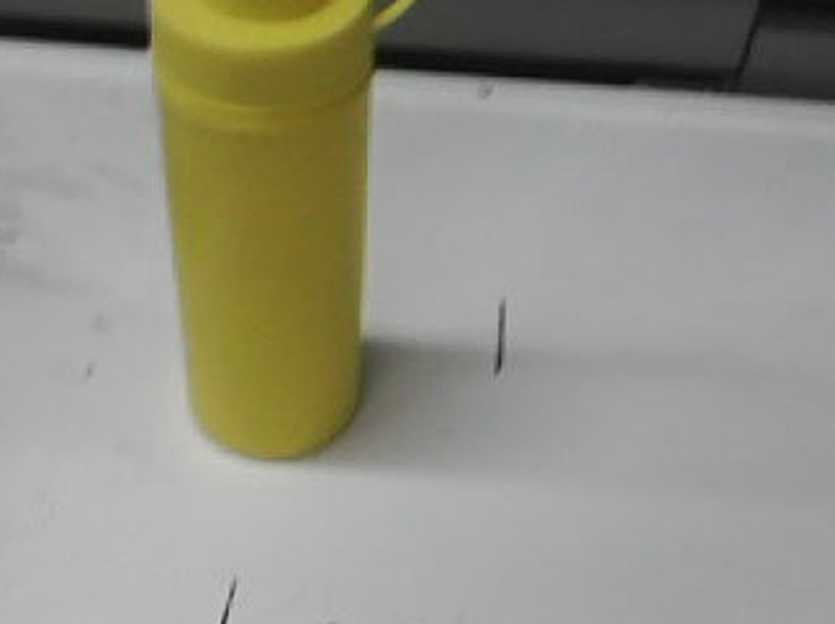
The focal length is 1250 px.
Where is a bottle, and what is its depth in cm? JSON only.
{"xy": [263, 1], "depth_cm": 32.4}
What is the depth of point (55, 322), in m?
0.487
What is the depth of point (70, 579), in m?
0.411
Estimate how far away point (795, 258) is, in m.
0.518
